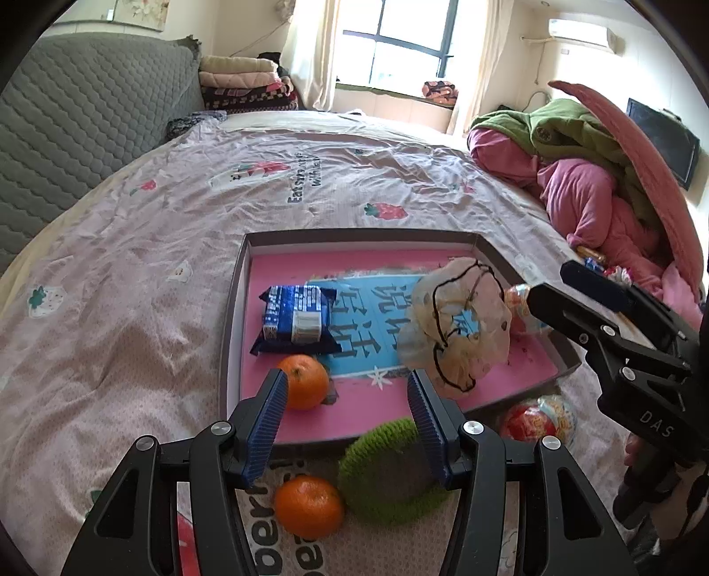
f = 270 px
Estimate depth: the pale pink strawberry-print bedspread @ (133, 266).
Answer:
About 24.0 cm.
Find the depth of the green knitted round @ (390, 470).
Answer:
That's 12.2 cm.
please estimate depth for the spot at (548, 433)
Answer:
I'd say 12.9 cm.
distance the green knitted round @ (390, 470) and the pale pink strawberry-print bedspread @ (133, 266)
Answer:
Approximately 32.2 cm.
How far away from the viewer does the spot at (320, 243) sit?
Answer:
Its depth is about 30.7 cm.
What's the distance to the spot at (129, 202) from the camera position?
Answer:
It's about 34.8 cm away.
